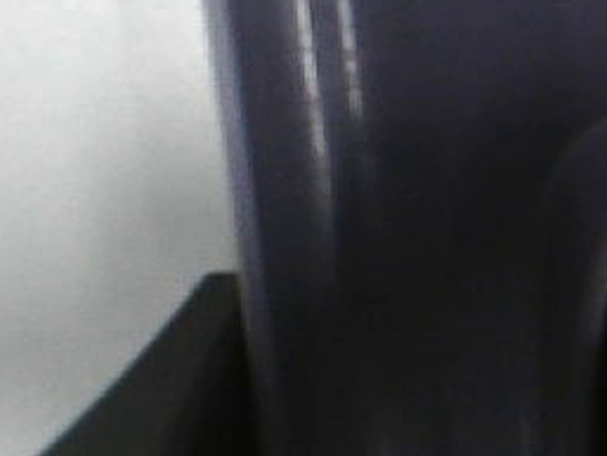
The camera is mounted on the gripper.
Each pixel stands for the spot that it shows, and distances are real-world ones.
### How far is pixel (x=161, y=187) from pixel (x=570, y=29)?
0.046 m

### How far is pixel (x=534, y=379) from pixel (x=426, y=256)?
0.018 m

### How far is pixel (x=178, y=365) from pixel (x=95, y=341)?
0.033 m

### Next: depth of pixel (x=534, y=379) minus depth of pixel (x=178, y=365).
0.028 m

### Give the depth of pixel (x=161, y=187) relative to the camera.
0.125 m

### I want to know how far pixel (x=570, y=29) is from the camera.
0.118 m

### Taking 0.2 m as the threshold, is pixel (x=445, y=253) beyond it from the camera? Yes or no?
No

